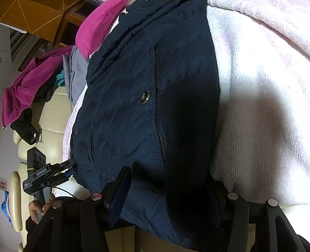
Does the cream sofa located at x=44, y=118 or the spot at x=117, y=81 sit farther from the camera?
cream sofa located at x=44, y=118

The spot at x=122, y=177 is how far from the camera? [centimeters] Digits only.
10.1

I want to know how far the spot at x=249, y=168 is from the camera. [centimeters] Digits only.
8.4

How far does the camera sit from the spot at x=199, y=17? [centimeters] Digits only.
13.6

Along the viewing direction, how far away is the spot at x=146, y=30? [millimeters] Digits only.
225

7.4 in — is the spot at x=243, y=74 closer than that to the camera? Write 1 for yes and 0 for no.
1

